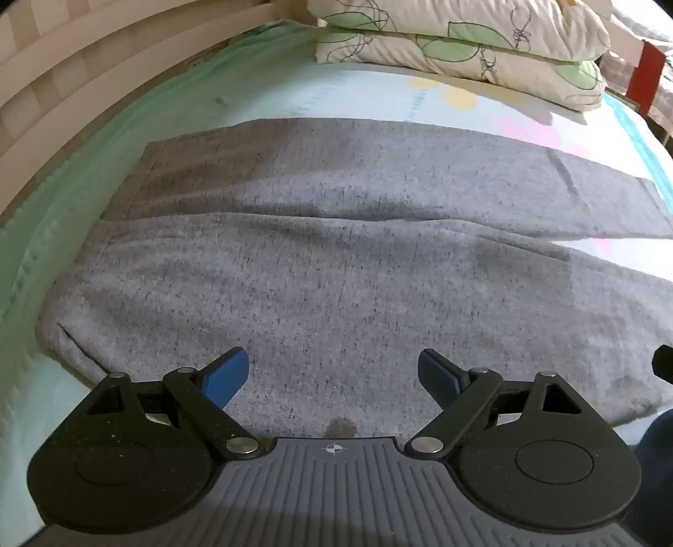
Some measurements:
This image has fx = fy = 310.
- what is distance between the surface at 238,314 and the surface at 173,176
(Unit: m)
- Approximately 0.201 m.
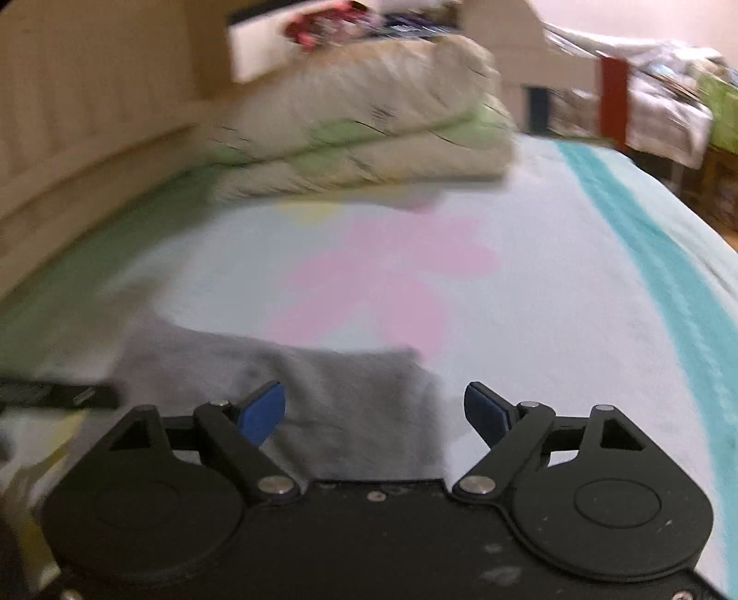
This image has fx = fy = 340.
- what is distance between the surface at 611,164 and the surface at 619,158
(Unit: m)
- Approximately 0.088 m.
